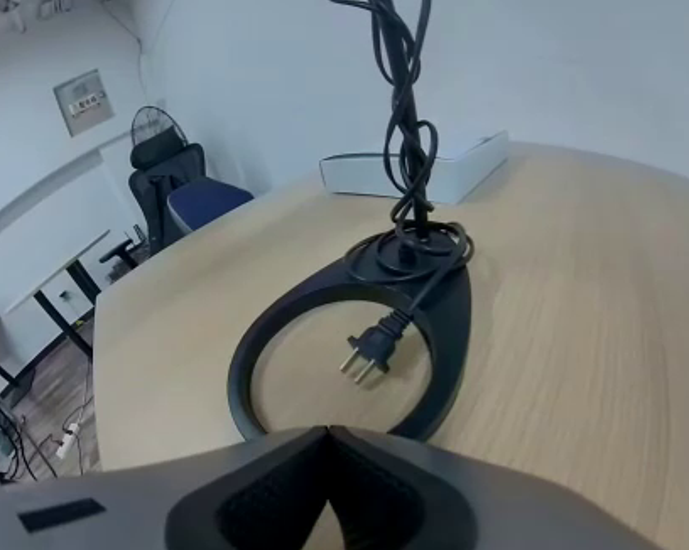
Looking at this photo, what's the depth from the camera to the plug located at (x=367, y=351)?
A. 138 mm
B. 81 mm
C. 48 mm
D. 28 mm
A.
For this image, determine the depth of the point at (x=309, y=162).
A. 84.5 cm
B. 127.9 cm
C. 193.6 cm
B.
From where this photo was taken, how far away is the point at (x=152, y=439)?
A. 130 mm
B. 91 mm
A.
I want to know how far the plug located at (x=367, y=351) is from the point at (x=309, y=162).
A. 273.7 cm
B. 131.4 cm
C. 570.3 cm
B.
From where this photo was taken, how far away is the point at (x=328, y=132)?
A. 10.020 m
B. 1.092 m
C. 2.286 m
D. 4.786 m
B.
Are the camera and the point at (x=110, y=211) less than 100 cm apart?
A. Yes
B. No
B.
